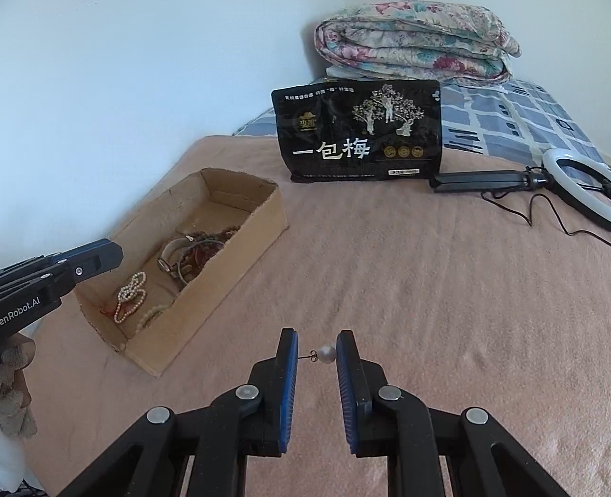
distance from camera to the spot at pixel <513, 207>? Measure in millimeters. Format: JSON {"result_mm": 334}
distance from camera to the spot at pixel <490, 85>? Measure in millimeters. Format: JSON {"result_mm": 773}
distance from camera to the spot at pixel <525, 290>? Measure in millimeters. Format: JSON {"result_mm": 244}
distance from camera to the spot at pixel <468, 69>? Measure in millimeters. Format: JSON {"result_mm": 759}
distance from camera to the spot at pixel <310, 342>? Measure in millimeters. Format: JSON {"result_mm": 257}
distance from camera to the spot at pixel <380, 143>? Measure in millimeters. Format: JSON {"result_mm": 385}
